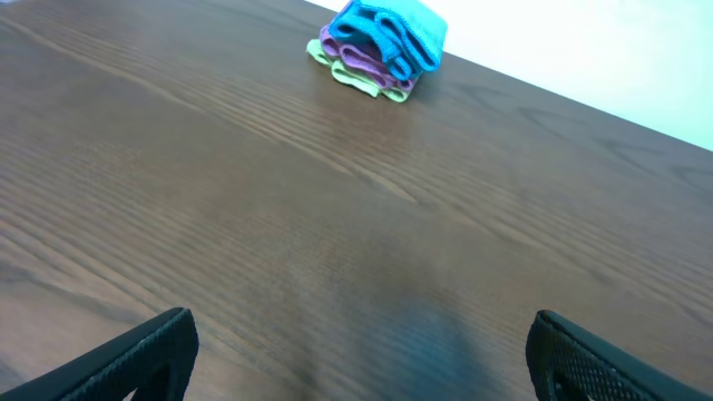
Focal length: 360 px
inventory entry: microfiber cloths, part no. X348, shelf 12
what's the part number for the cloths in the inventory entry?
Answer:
X348
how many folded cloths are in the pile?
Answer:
there are three folded cloths in the pile.
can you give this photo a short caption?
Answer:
folded cloths on a wooden table
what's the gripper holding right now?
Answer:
nothing, it's empty
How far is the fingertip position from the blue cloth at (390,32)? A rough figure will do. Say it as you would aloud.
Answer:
thirty-three centimetres
